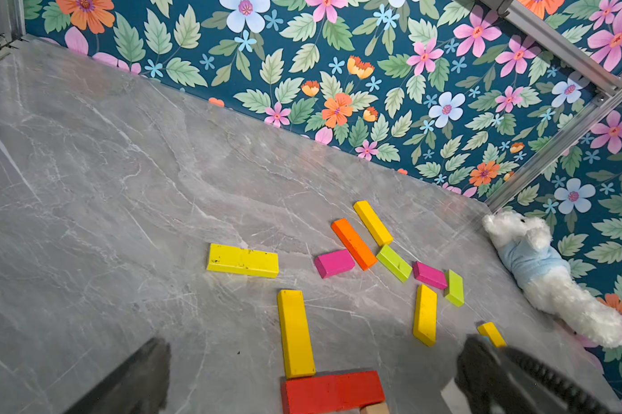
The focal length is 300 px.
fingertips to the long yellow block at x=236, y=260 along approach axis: 0.228 m
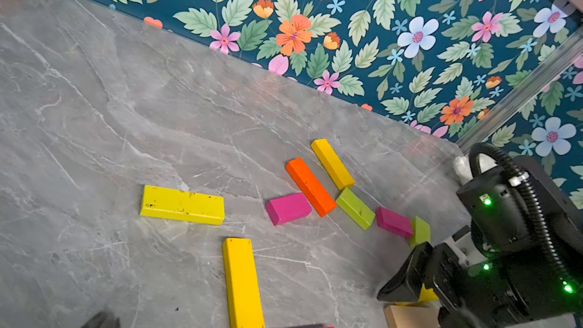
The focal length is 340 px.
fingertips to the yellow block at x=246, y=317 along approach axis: 0.150 m
